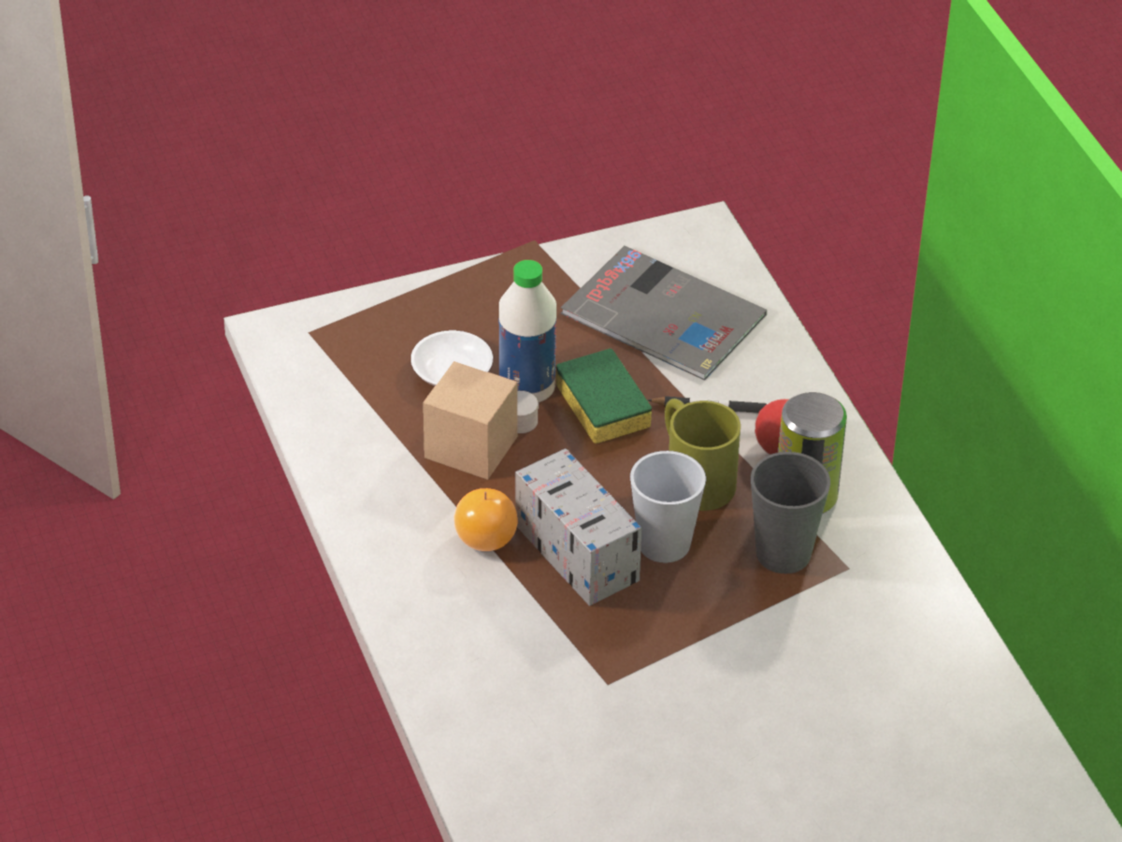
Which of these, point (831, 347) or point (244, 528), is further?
point (831, 347)

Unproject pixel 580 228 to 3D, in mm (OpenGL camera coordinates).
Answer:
(30, 300, -4713)

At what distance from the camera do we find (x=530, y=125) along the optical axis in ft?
16.060

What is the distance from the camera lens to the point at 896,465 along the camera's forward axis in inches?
154.33

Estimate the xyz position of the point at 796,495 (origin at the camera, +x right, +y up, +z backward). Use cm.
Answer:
(23.9, -7.5, -306.5)

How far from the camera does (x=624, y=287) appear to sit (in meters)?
3.359

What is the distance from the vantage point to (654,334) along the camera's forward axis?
3304 millimetres

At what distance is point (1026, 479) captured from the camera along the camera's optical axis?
353.5cm

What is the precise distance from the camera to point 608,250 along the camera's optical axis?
11.217 feet

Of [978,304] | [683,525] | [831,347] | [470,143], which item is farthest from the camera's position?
[470,143]

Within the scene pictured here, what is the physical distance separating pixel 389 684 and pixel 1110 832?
27.75 inches

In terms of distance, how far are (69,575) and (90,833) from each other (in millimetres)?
453

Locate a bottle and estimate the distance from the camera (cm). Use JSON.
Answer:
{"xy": [528, 332], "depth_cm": 316.4}

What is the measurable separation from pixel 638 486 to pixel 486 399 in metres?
0.193

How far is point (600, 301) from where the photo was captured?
10.963 ft

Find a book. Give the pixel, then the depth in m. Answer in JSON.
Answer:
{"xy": [664, 312], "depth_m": 3.331}

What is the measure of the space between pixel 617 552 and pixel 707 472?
150 mm

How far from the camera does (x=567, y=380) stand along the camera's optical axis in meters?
3.221
